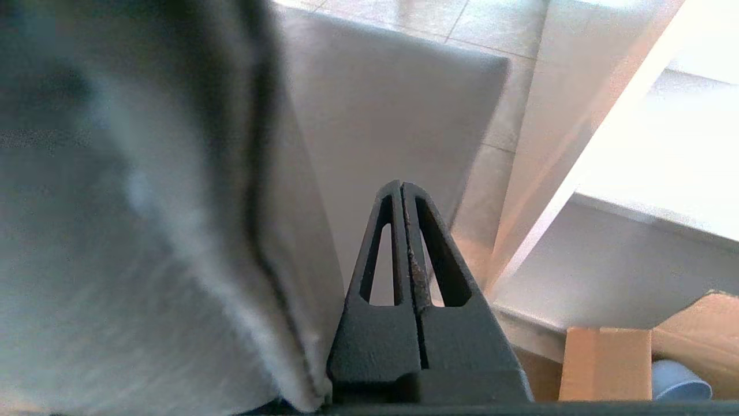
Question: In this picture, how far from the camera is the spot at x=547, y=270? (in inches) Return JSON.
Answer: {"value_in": 29.4}

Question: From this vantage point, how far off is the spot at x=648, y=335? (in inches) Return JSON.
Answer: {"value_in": 23.8}

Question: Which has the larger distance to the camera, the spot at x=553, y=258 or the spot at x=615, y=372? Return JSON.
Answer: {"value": "spot at x=553, y=258"}

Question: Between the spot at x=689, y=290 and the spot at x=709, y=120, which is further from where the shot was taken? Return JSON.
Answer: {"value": "spot at x=689, y=290"}

